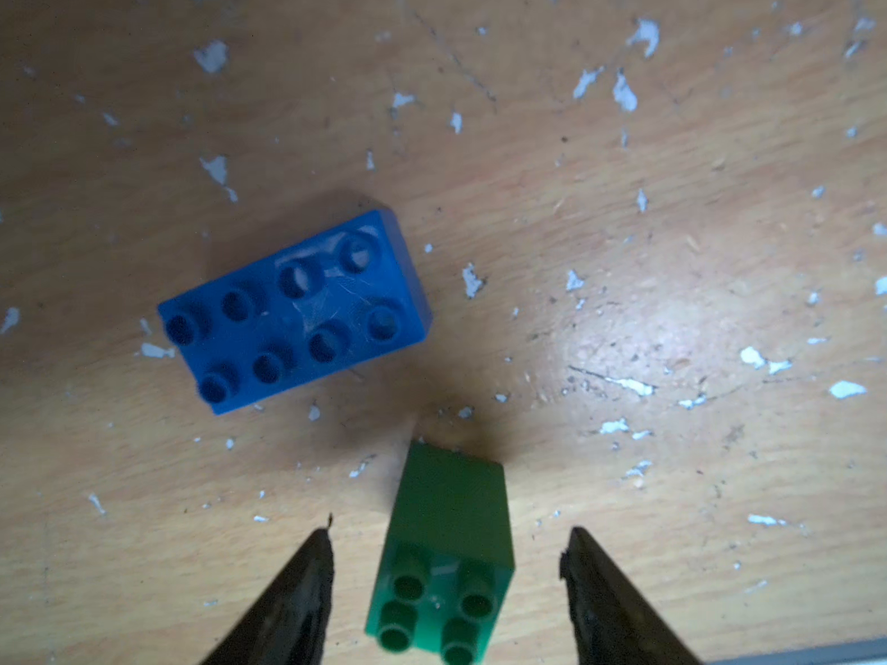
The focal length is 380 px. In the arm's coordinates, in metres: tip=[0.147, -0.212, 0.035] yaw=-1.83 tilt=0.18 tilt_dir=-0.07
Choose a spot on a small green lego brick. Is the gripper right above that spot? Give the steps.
Small green lego brick: pixel (446, 551)
Going straight down, the gripper lands at: (437, 544)
Error right in the image ≈ 0.002 m
Error up in the image ≈ 0.004 m
Image right, in the arm's axes = (cos(yaw), sin(yaw)) = (cos(-1.83), sin(-1.83)) = (-0.256, -0.967)
Image up, in the arm's axes = (-sin(yaw), cos(yaw)) = (0.967, -0.256)
Move = error right × image right + error up × image up = 0.002 × (-0.256, -0.967) + 0.004 × (0.967, -0.256) = (0.003, -0.003) m
Target = tip + move = (0.147, -0.212) + (0.003, -0.003) = (0.150, -0.215) m
Length of the move = √(0.003² + (-0.003)²) = 0.004 m
Lined up (within 0.02 m)? 0.004 < 0.02, so yes
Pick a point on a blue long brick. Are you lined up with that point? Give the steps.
Blue long brick: pixel (293, 308)
Going straight down, the gripper lands at: (437, 544)
Error right in the image ≈ -0.036 m
Error up in the image ≈ 0.054 m
Image right, in the arm's axes = (cos(yaw), sin(yaw)) = (cos(-1.83), sin(-1.83)) = (-0.256, -0.967)
Image up, in the arm's axes = (-sin(yaw), cos(yaw)) = (0.967, -0.256)
Move = error right × image right + error up × image up = -0.036 × (-0.256, -0.967) + 0.054 × (0.967, -0.256) = (0.061, 0.021) m
Target = tip + move = (0.147, -0.212) + (0.061, 0.021) = (0.208, -0.191) m
Length of the move = √(0.061² + 0.021²) = 0.065 m
Lined up (within 0.02 m)? 0.065 ≥ 0.02, so no
